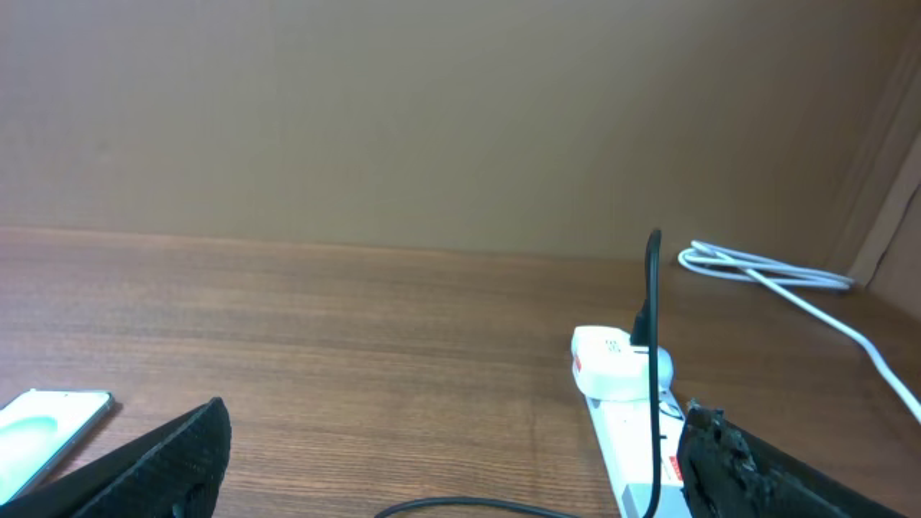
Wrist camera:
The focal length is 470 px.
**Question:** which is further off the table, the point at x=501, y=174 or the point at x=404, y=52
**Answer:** the point at x=404, y=52

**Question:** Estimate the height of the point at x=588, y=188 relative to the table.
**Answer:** 0.099 m

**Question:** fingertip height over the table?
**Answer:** 0.191 m

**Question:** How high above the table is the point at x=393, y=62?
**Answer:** 0.239 m

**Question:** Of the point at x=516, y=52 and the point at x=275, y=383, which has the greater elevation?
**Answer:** the point at x=516, y=52

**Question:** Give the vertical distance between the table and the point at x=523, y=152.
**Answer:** 0.141 m

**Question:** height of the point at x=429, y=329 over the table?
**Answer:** 0.000 m

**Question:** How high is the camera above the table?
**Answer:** 0.262 m

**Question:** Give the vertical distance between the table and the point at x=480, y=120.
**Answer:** 0.178 m

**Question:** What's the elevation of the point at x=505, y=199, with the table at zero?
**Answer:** 0.078 m

